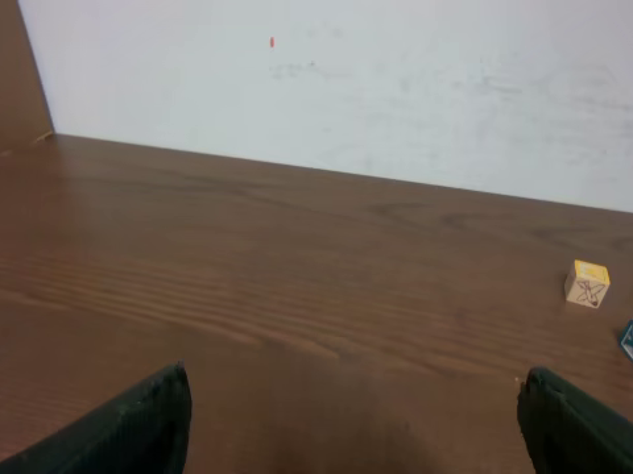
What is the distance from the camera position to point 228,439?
0.876 feet

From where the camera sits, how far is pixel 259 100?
23.85 inches

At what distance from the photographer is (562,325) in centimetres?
35.8

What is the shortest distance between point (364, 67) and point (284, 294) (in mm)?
329

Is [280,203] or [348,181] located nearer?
[280,203]

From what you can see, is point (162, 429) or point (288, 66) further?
point (288, 66)

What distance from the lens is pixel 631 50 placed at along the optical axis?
468mm

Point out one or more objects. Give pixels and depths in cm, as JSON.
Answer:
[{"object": "yellow-green cube", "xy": [587, 282], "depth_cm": 37.3}]

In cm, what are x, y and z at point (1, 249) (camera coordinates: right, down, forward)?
(-29.9, 1.2, 43.5)

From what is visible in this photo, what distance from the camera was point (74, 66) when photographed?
2.127 ft

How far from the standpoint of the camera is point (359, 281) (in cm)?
40.6

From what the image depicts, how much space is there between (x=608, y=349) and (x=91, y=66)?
2.382ft

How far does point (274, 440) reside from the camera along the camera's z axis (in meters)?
0.266

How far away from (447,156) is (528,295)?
253 mm

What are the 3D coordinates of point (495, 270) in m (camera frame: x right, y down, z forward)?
(0.185, 0.035, 0.427)

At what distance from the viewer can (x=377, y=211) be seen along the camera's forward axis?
20.86 inches

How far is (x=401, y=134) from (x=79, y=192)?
0.412 metres

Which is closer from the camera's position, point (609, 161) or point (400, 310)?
point (400, 310)
